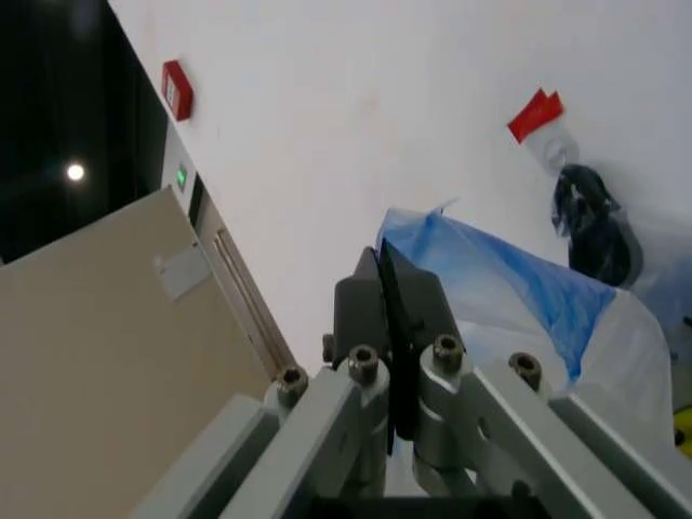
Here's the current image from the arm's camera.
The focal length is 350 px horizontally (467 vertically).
Prompt: please estimate depth for the spot at pixel (49, 308)
Options: 19.7 m | 1.9 m | 9.1 m | 4.2 m
Response: 1.9 m

Prompt: Where along the depth axis is the spot at pixel (159, 370), counting from the camera?
Options: 2.1 m | 4.3 m
Response: 2.1 m

Prompt: So how far away from us is the spot at pixel (684, 177) in this picture?
Options: 1.4 m | 0.4 m | 0.7 m | 2.7 m
Response: 0.4 m

Prompt: Compute the norm of the vector from the spot at pixel (173, 178) to the spot at pixel (64, 454).
Options: 5.6 m | 2.9 m
Response: 2.9 m

Prompt: Determine whether the spot at pixel (64, 454) is positioned farther from the camera than the spot at pixel (173, 178).
Options: Yes | No
Response: No

Prompt: Estimate how far from the lens the spot at pixel (165, 390) is.
Options: 3.0 m | 2.1 m | 5.9 m | 4.2 m
Response: 2.1 m

Prompt: How far from the camera would you say the spot at pixel (60, 174) is?
Options: 4.0 m | 2.9 m
Response: 4.0 m

